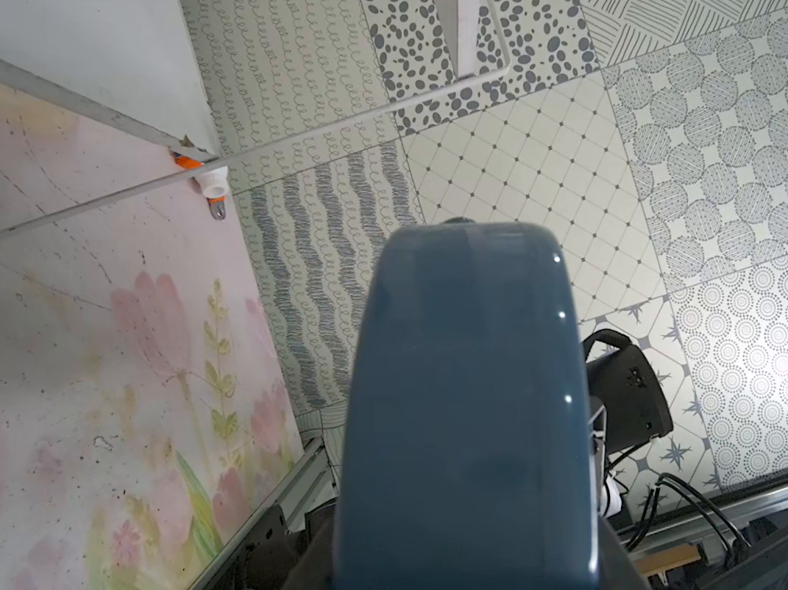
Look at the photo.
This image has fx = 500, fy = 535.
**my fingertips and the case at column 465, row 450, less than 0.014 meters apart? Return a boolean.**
False

